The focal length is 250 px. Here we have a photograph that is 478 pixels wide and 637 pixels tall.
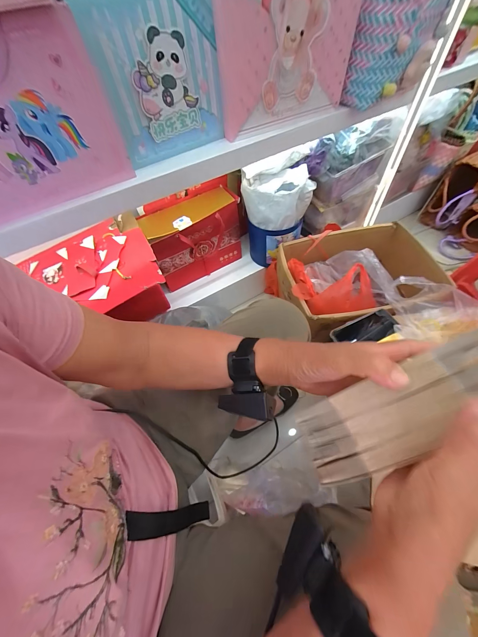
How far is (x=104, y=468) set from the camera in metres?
0.24

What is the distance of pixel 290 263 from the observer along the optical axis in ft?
2.67

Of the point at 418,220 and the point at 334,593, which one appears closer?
the point at 334,593

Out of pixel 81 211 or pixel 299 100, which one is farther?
pixel 299 100

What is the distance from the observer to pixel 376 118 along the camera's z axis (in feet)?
2.48

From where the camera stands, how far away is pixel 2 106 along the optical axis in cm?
38.2

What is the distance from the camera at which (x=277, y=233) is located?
841 mm

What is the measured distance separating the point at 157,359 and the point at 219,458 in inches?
22.59

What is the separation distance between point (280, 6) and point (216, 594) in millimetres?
935

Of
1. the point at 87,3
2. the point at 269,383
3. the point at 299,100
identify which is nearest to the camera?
the point at 269,383

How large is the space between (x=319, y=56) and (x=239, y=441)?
102.7 cm

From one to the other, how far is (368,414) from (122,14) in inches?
26.95

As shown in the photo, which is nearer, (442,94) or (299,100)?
(299,100)

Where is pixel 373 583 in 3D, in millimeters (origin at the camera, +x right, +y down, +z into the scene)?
(96, 189, 175)

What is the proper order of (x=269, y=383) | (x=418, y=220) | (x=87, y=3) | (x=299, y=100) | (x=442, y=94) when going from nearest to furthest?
(x=269, y=383), (x=87, y=3), (x=299, y=100), (x=442, y=94), (x=418, y=220)

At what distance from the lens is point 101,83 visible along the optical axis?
1.407ft

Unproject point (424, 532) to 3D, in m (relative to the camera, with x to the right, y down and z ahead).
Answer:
(0.131, 0.151, 0.173)

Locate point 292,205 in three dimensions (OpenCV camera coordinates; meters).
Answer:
(0.166, -0.354, 0.770)

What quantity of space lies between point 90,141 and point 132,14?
0.676 ft

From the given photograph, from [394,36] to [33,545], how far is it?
38.28 inches

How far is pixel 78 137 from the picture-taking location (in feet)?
1.49

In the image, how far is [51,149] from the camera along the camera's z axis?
1.462 ft

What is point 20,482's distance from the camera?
16.4 cm
